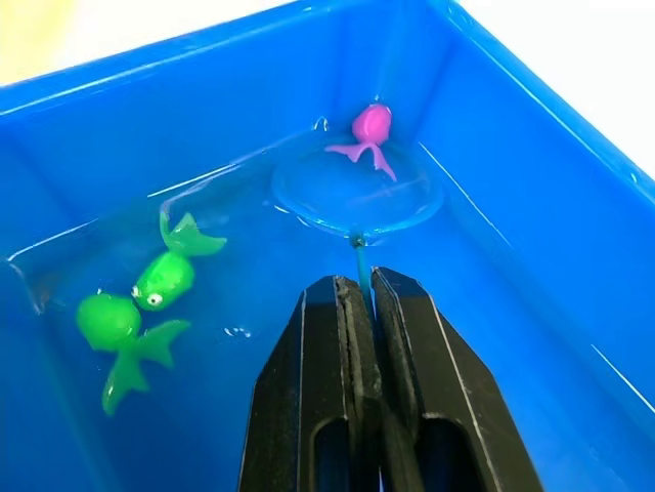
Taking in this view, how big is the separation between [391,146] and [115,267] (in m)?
0.131

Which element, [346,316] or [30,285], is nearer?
[346,316]

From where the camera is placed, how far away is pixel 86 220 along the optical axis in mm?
152

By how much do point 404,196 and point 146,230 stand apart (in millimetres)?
111

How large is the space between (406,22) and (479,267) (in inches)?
4.23

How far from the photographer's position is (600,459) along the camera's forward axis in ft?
0.476

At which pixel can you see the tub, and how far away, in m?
(543, 133), 0.139 m

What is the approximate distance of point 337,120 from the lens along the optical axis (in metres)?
0.188

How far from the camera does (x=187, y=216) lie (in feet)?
0.530

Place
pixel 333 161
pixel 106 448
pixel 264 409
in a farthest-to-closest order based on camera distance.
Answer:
pixel 333 161 → pixel 106 448 → pixel 264 409

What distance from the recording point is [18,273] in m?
0.144

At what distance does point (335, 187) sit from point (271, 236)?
0.037 metres

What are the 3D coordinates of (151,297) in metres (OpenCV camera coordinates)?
(-0.061, 0.018, 0.139)

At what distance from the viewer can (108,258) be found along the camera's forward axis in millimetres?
153

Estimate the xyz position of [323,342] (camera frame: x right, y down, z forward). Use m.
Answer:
(0.000, 0.016, 0.065)

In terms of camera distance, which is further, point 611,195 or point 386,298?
point 611,195

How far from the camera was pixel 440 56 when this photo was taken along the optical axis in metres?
0.157

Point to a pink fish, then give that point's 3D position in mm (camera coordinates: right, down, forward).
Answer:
(370, 122), at (20, -56, 182)

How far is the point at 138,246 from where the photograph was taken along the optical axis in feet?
0.512

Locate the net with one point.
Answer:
(357,196)
